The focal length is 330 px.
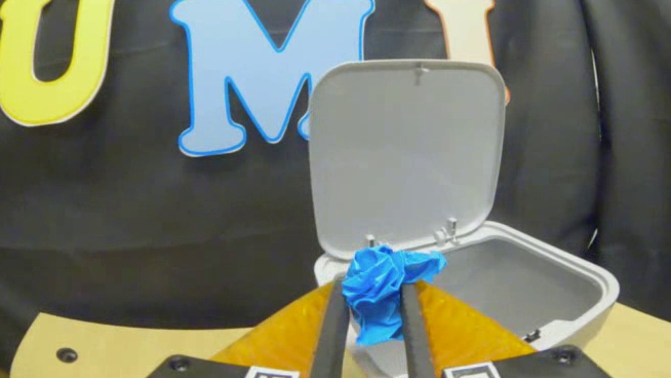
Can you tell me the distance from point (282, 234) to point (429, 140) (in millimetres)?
408

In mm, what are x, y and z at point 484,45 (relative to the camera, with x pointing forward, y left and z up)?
(622, -339, 362)

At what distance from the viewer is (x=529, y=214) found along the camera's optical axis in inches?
28.64

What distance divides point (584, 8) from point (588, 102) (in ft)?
1.022

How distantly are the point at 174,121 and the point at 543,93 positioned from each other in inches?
32.29

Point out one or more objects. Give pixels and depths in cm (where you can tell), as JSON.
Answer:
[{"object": "garbage bin", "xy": [574, 300], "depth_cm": 21.1}, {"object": "pale wooden desktop", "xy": [122, 368]}, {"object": "lid", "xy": [407, 153], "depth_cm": 31.3}]

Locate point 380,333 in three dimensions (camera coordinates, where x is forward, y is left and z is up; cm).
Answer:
(13.2, -1.8, -7.3)

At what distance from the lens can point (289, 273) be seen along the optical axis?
0.659 m

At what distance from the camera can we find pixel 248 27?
1.664 feet

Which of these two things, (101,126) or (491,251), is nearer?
(491,251)

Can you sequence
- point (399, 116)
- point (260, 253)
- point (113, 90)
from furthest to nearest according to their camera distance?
point (260, 253) → point (113, 90) → point (399, 116)

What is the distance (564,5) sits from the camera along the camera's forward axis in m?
0.585

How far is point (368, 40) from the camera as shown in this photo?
585 mm

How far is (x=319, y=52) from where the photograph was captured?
1.843 ft

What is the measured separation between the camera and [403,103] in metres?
0.291

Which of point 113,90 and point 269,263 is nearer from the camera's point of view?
point 113,90

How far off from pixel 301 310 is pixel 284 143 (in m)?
0.503

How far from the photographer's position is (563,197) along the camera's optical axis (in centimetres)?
72.9
